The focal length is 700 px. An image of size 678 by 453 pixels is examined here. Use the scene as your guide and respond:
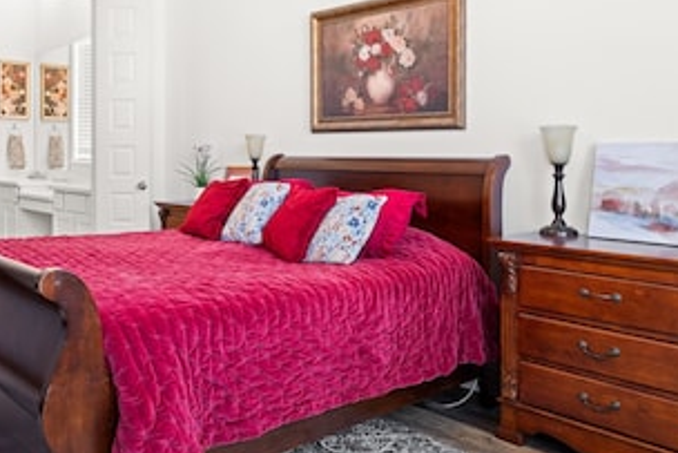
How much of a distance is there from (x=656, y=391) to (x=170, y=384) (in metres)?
1.68

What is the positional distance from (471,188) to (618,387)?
3.59ft

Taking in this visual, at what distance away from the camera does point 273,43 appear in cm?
465

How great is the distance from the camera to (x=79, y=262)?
2.81 metres

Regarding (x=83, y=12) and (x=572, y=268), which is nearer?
(x=572, y=268)

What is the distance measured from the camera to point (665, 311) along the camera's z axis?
2621mm

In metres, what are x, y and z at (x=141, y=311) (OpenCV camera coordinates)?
(-0.58, 0.25, 2.04)

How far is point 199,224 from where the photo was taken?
148 inches

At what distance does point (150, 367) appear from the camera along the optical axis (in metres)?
1.97

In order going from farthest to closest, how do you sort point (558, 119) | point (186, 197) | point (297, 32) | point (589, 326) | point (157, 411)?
point (186, 197)
point (297, 32)
point (558, 119)
point (589, 326)
point (157, 411)

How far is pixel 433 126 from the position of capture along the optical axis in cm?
381

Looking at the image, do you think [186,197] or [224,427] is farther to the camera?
[186,197]

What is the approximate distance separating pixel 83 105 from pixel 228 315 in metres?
4.78

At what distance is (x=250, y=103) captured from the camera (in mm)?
4841

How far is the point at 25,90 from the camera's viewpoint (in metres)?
6.50

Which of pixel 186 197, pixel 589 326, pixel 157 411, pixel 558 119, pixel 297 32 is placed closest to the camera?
pixel 157 411

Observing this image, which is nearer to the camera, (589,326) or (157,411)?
(157,411)

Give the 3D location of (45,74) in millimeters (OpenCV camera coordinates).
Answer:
(-2887, -1482, 6451)

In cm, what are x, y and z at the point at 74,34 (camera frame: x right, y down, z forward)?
(-249, -180, 619)

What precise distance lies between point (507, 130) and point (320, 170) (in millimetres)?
1138

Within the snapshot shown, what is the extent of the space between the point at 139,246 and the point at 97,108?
2.21 meters

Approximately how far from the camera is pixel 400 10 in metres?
3.90

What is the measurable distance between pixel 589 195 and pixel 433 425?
3.95ft
